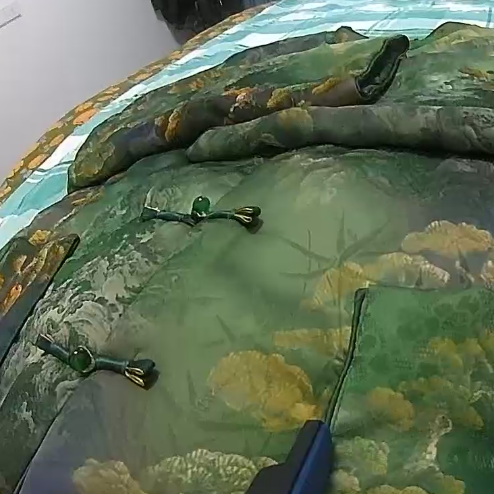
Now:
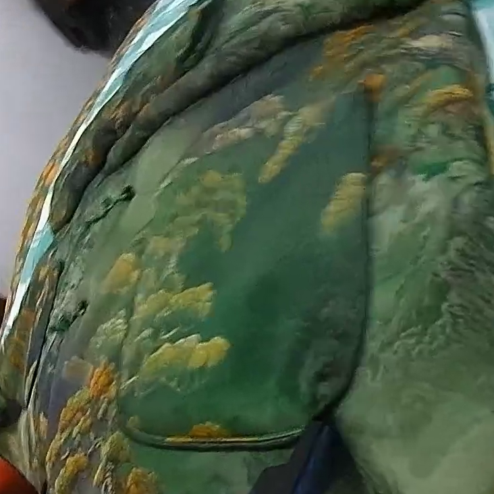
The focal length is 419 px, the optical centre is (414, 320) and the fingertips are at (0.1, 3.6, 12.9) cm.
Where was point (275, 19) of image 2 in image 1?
out of view
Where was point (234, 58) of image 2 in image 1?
[471, 132]
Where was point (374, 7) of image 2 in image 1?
out of view
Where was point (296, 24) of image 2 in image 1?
out of view
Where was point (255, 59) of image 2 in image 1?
out of view
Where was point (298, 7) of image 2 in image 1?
out of view
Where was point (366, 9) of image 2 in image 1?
out of view
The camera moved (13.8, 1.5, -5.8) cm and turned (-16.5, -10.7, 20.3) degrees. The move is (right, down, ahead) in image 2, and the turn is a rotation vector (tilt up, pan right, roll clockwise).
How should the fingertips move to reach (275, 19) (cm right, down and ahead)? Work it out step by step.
In image 1: out of view, so can't triangulate
Depth: about 21.0 cm
Right of the camera: about -9.1 cm
Down from the camera: about -19.6 cm
From the fingertips = (right, down, depth) - fingertips = (-9.1, -19.6, 21.0) - (0.1, 3.6, 12.9) = (-9.2, -23.2, 8.1) cm
Would the fingertips close on that exact spot? no
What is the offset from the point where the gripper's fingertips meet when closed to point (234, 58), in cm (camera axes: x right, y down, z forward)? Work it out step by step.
In image 1: (471, 132)
Lens distortion: too large to triangulate
Depth: about 22.3 cm
Right of the camera: about -12.2 cm
Down from the camera: about -17.7 cm
From the fingertips = (right, down, depth) - fingertips = (-12.2, -17.7, 22.3) - (0.1, 3.6, 12.9) = (-12.3, -21.3, 9.4) cm
Would the fingertips close on that exact spot? no
